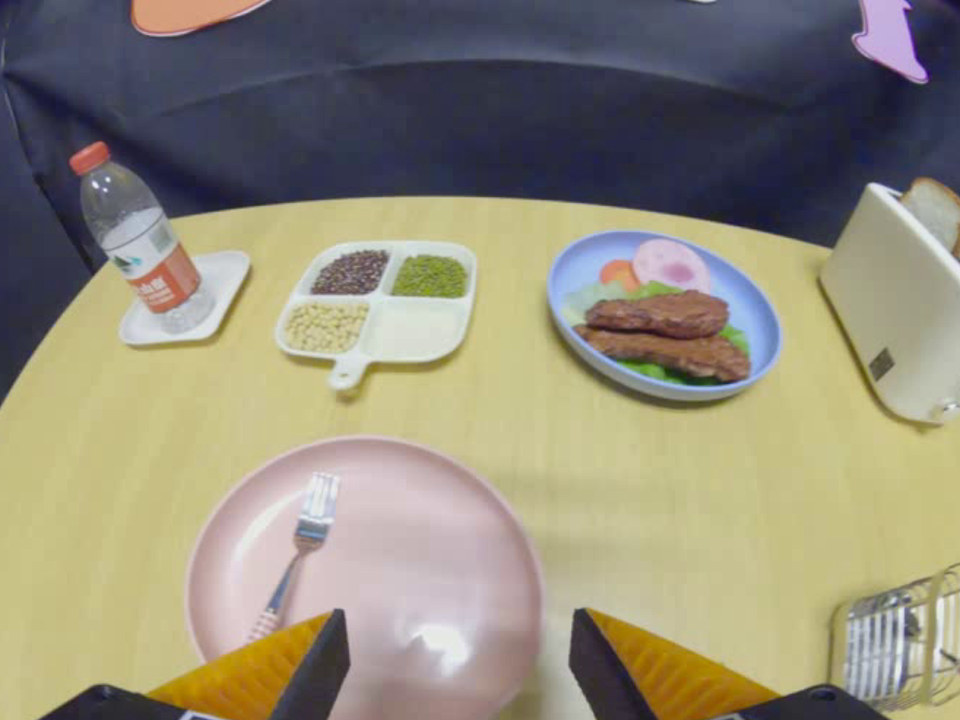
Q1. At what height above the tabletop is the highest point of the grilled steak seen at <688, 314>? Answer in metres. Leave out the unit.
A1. 0.047

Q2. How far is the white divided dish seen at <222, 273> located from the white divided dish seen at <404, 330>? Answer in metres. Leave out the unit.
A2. 0.236

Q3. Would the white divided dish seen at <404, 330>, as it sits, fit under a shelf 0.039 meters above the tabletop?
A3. yes

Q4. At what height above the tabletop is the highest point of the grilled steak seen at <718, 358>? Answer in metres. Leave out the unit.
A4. 0.041

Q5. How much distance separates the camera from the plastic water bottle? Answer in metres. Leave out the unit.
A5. 0.269

